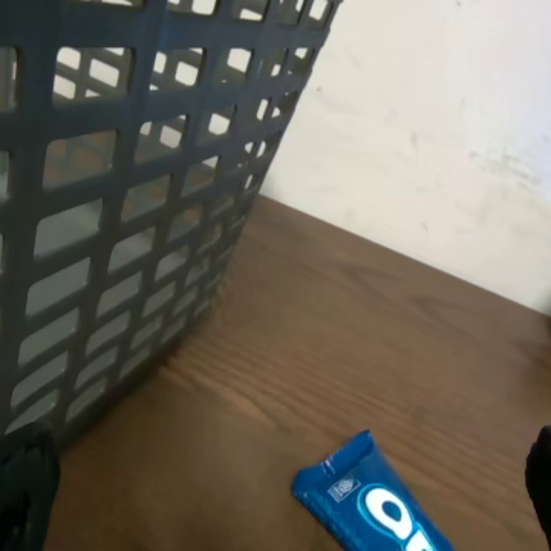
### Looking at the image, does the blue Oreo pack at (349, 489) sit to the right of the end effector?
Yes.

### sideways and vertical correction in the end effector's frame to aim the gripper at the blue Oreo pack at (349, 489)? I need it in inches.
right by 1.3, then down by 6.0

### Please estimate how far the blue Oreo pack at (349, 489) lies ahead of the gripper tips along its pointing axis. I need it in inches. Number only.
4.9

